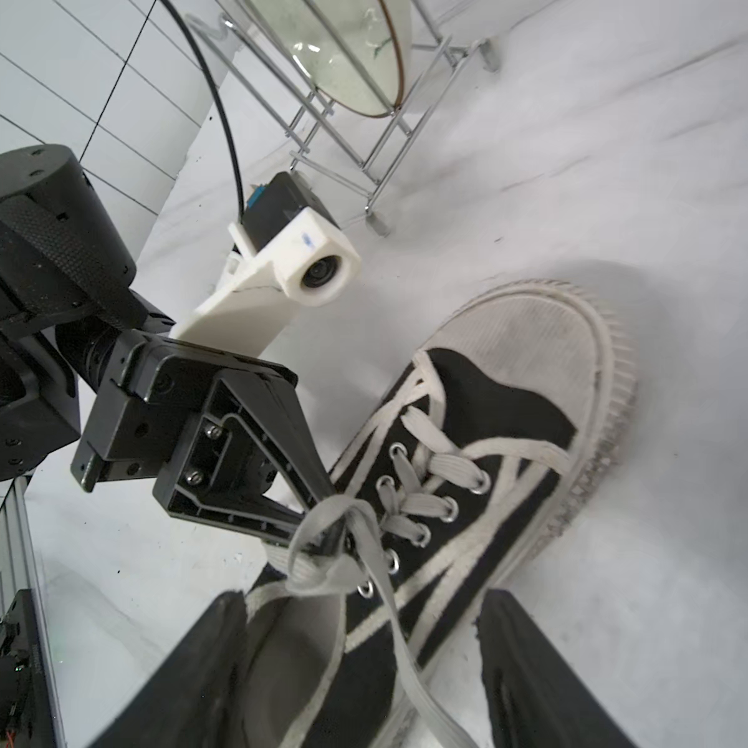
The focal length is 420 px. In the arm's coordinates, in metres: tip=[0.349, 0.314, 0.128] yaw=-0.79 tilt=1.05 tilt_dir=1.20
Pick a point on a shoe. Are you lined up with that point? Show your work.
Shoe: at (477, 458)
Where the gripper would land, going straight down: (477, 606)
Error right in the image ≈ 0.007 m
Error up in the image ≈ 0.047 m
Image right, in the arm's axes = (cos(yaw), sin(yaw)) = (cos(-0.79), sin(-0.79)) = (0.704, -0.710)
Image up, in the arm's axes = (-sin(yaw), cos(yaw)) = (0.710, 0.704)
Move = error right × image right + error up × image up = 0.007 × (0.704, -0.710) + 0.047 × (0.710, 0.704) = (0.038, 0.028) m
Goal = tip + move = (0.349, 0.314) + (0.038, 0.028) = (0.387, 0.342) m
Distance to move = √(0.038² + 0.028²) = 0.047 m
Lined up (within 0.02 m)? 0.047 ≥ 0.02, so no
